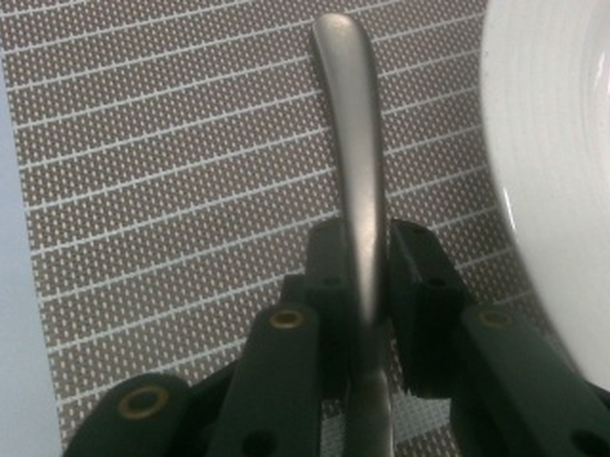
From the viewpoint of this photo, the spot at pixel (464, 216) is 114 millimetres away.
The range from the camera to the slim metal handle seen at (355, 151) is 118 millimetres.
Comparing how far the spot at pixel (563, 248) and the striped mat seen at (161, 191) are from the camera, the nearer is the spot at pixel (563, 248).
